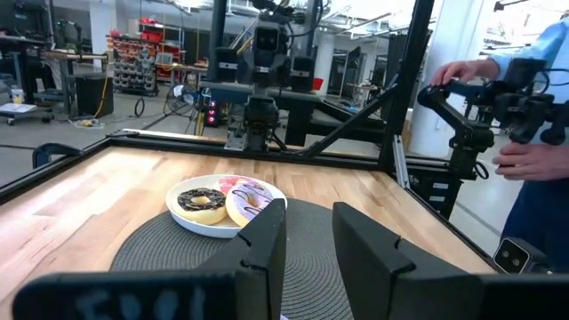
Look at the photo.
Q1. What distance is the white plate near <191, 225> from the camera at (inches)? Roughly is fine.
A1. Depth: 16 in.

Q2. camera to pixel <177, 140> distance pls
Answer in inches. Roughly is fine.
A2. About 32 in.

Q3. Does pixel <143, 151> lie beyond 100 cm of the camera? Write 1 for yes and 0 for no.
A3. 0

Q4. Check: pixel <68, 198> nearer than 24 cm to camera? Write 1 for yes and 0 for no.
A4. 0

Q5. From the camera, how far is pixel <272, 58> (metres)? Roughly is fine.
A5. Looks like 0.54 m.

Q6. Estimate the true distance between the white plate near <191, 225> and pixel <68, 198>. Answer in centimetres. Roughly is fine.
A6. Around 24 cm, point to point.

